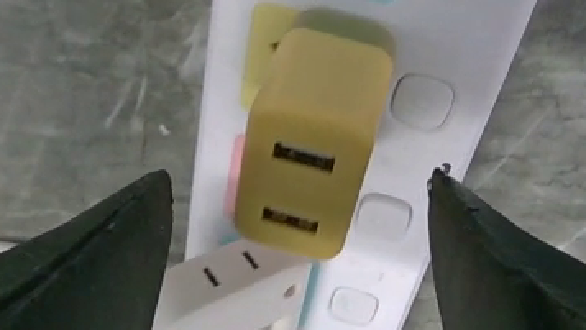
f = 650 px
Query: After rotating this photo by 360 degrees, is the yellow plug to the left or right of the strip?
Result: Left.
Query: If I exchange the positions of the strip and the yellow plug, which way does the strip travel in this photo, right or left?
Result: Left.
